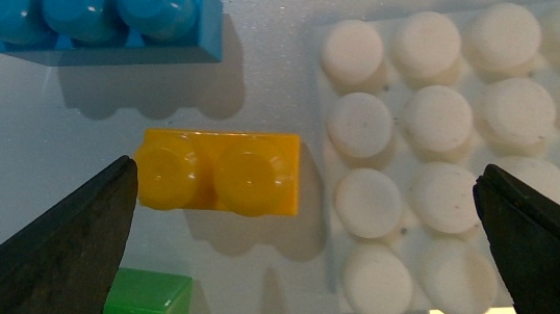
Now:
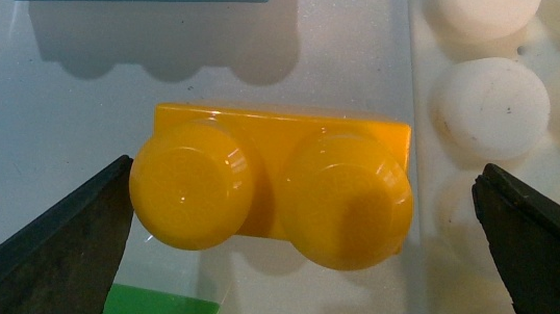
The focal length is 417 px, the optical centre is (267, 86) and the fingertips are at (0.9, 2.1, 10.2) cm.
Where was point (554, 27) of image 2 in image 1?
[401, 72]
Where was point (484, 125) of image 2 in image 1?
[350, 135]
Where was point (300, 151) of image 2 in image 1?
[229, 151]
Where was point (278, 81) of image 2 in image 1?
[231, 116]
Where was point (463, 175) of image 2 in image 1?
[351, 172]
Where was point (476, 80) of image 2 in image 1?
[345, 107]
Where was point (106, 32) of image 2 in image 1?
[112, 86]
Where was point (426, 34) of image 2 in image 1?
[323, 79]
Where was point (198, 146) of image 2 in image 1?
[168, 147]
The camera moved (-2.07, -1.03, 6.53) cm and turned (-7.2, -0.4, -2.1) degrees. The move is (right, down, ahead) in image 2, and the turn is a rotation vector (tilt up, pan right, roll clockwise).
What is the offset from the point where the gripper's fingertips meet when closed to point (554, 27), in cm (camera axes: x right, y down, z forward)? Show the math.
Same point in image 1: (401, 72)
Lens distortion: small
Without the rotation = (401, 72) rotated by (7.2, 0.4, 2.1) degrees = (407, 24)
Parallax in x = 407 - 554 = -147 px
Pixels from centre = 407 - 267 = 140 px
Depth = (focal length * move right - pixels from centre * move ahead) / parallax = (417 * (-2.07) - 140 * 6.53) / (-147) = (-863.19 - 914.2) / (-147) = -1777.39 / (-147) = 12.1 cm
Right of the camera = (x - centre x) * depth / focal length = (554 - 267) * 12.1 / 417 = 8.3 cm
Down from the camera = (y - centre y) * depth / focal length = (27 - 86) * 12.1 / 417 = -1.7 cm
Offset = (right, down, depth) - fingertips = (8.3, -1.7, 12.1) - (0.9, 2.1, 10.2) = (7.4, -3.8, 1.9) cm
Is that point where the fingertips would close? no
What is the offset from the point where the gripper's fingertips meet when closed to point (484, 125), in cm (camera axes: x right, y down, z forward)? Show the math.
Same point in image 1: (350, 135)
Lens distortion: small
Without the rotation = (350, 135) rotated by (7.2, 0.4, 2.1) degrees = (352, 85)
Parallax in x = 352 - 484 = -132 px
Pixels from centre = 352 - 267 = 85 px
Depth = (focal length * move right - pixels from centre * move ahead) / parallax = (417 * (-2.07) - 85 * 6.53) / (-132) = (-863.19 - 555.05) / (-132) = -1418.24 / (-132) = 10.7 cm
Right of the camera = (x - centre x) * depth / focal length = (484 - 267) * 10.7 / 417 = 5.6 cm
Down from the camera = (y - centre y) * depth / focal length = (125 - 86) * 10.7 / 417 = 1.0 cm
Offset = (right, down, depth) - fingertips = (5.6, 1.0, 10.7) - (0.9, 2.1, 10.2) = (4.7, -1.1, 0.5) cm
Is that point where the fingertips would close? maybe
